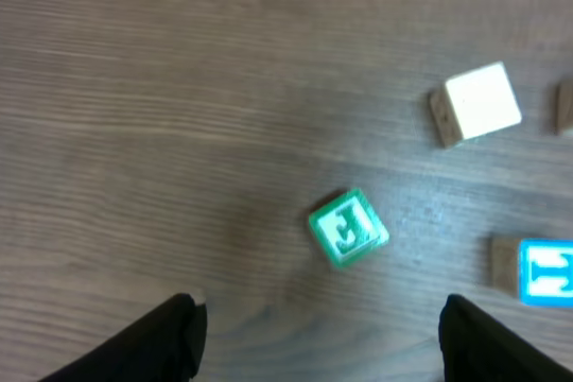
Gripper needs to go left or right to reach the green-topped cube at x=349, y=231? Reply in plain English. For alignment with the green-topped cube at x=349, y=231, the direction of travel is right.
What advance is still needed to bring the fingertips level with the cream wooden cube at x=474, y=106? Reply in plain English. The gripper's remaining advance to be level with the cream wooden cube at x=474, y=106 is 0.10 metres.
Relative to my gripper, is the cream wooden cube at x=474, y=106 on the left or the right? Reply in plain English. Compared with the jaws, the cream wooden cube at x=474, y=106 is off to the right.
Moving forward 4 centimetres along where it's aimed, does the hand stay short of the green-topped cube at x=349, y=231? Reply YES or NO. YES
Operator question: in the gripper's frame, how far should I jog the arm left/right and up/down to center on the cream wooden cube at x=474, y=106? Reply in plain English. The alignment correction needed for the cream wooden cube at x=474, y=106 in the gripper's frame is 0.08 metres right and 0.04 metres up.
